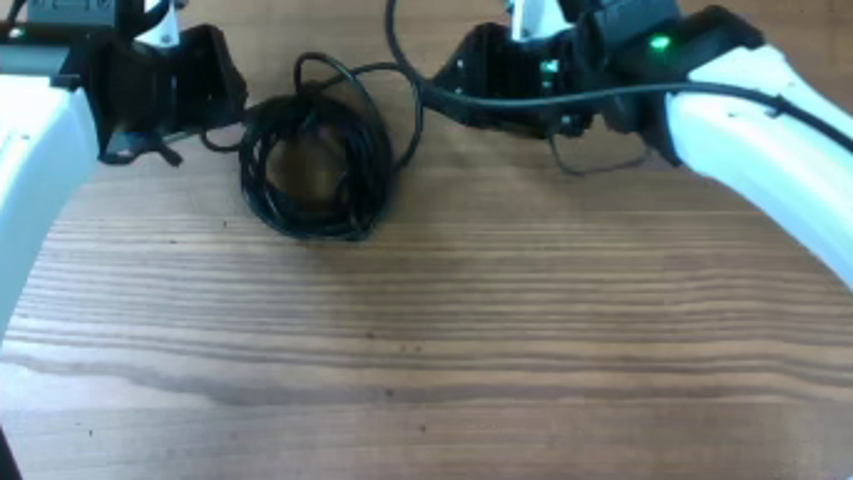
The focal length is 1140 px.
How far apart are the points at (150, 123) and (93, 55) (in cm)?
14.2
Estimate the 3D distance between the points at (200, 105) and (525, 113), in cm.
21.7
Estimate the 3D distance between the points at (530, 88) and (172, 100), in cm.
23.2
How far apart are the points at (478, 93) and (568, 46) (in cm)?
6.6
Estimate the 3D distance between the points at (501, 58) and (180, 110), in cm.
21.4
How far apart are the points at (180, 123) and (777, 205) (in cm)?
39.6
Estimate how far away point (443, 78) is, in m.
0.816
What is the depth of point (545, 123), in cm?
77.6
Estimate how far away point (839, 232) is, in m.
0.497
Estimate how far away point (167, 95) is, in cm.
72.0
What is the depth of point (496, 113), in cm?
74.4
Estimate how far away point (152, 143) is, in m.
0.770
